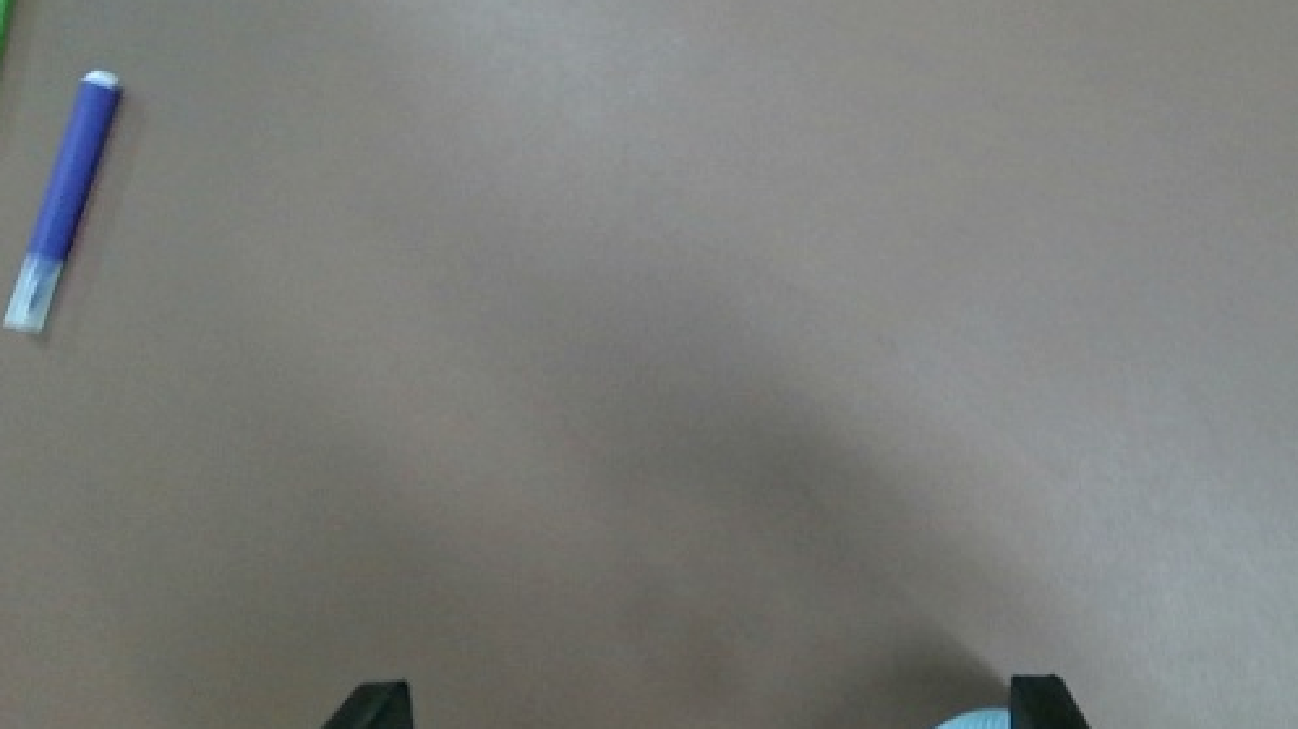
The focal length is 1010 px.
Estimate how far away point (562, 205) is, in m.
0.438
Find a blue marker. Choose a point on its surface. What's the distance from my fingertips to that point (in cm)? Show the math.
Where the fingertips would meet: pixel (712, 693), depth ≈ 16.4 cm
Blue marker: pixel (97, 97), depth ≈ 50.1 cm
Ahead = object depth - fingertip depth = 50.1 - 16.4 = 33.7 cm
Right of the fingertips ≈ -33.0 cm
Down from the fingertips ≈ -17.4 cm
Straight-line distance = √(ahead² + right² + down²) = √(33.7² + (-33.0)² + (-17.4)²) = 50.3 cm
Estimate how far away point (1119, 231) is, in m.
0.380
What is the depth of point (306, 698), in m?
0.421
